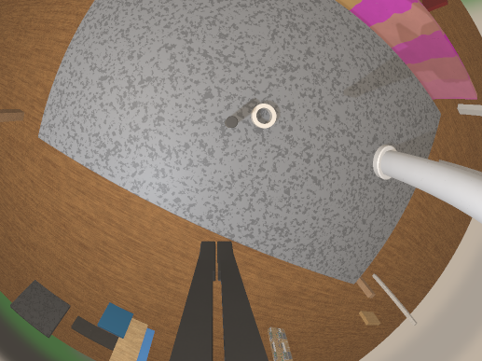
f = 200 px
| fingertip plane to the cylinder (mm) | 216 |
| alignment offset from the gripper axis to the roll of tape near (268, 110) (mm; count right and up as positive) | (107, 119) |
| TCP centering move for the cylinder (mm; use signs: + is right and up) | (27, 90) |
